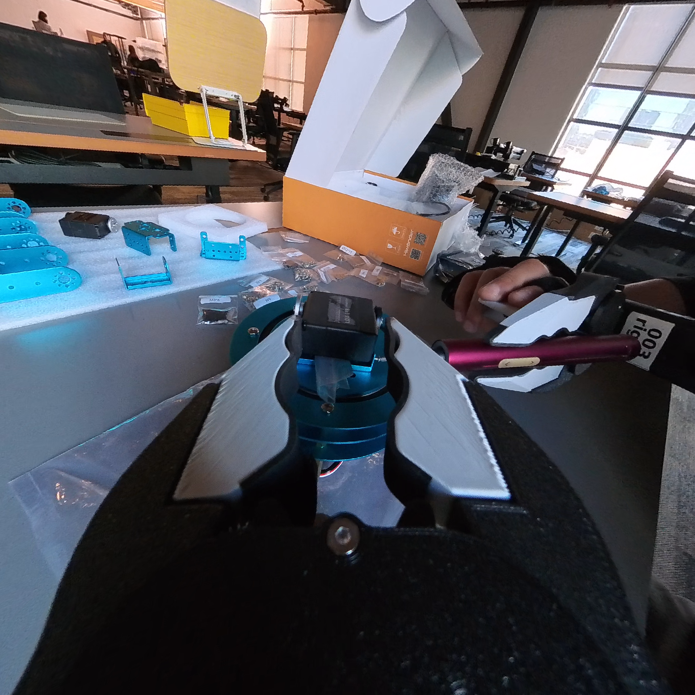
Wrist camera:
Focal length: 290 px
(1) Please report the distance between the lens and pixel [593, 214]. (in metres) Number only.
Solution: 1.782
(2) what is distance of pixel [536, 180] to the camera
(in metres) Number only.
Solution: 3.264
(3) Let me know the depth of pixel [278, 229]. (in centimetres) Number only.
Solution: 53.6
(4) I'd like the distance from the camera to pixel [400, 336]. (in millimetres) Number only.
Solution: 116
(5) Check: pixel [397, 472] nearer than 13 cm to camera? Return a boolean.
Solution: True
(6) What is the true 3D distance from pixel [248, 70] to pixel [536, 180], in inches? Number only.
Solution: 134.9
